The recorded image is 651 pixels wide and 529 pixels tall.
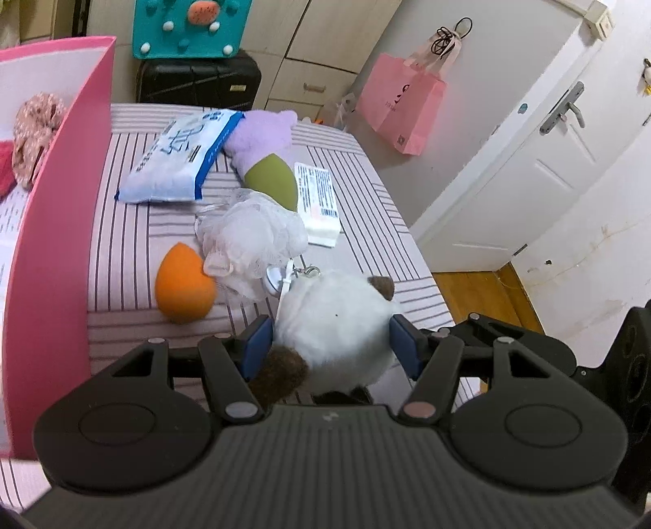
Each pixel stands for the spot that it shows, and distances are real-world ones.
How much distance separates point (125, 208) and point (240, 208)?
11.0cm

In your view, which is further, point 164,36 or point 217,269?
point 164,36

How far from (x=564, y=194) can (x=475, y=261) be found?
1.836 ft

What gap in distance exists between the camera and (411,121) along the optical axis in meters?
0.803

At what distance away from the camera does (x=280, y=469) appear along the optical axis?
4.2 centimetres

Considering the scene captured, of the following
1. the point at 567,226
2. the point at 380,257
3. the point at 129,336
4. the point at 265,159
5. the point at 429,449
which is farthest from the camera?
the point at 567,226

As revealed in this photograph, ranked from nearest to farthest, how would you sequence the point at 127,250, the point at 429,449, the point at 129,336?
the point at 429,449 → the point at 129,336 → the point at 127,250

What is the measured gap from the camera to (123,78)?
2.199 feet

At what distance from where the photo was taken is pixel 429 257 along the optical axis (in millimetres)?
1188

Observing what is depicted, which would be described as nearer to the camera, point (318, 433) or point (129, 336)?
point (318, 433)

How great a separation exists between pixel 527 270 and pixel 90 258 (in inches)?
71.03

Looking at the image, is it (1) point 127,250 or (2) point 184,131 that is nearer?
(1) point 127,250

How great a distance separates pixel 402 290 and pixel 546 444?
242 millimetres

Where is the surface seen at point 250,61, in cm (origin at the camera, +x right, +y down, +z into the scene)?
(-22.1, -54.3, 72.3)

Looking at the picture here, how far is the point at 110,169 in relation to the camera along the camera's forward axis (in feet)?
0.693

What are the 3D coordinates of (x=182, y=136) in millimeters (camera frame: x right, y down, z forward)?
(-128, -102, 232)

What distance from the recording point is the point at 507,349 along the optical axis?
0.079 meters

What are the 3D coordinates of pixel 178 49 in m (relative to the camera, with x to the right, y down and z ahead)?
(-0.374, -0.509, 0.567)

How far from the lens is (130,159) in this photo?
8.94 inches

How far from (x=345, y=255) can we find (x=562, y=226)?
1.547 metres

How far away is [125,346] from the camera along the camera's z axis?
0.489 ft

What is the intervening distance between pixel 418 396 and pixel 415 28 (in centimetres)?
116.2

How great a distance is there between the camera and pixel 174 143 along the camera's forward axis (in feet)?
0.746
